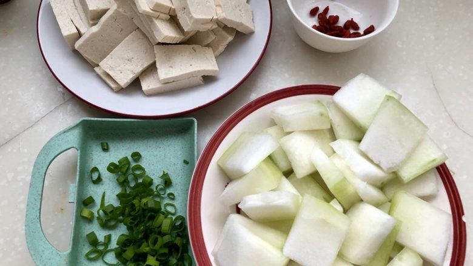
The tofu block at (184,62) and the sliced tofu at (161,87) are 30 mm apart.
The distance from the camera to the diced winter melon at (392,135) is 509 mm.
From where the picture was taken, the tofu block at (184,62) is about 566 mm away.
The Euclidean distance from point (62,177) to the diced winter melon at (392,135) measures 281 mm.
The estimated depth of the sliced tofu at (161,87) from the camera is 571 mm.
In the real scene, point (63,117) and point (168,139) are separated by 97 mm, point to point.
